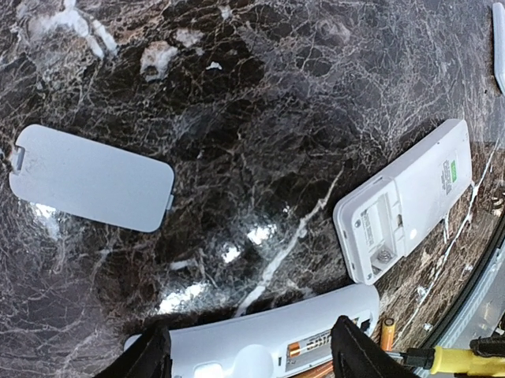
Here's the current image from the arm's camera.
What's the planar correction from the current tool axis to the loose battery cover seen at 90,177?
Shift 56 millimetres to the left and 57 millimetres up.
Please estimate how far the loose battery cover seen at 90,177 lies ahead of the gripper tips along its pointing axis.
Still 15 millimetres.
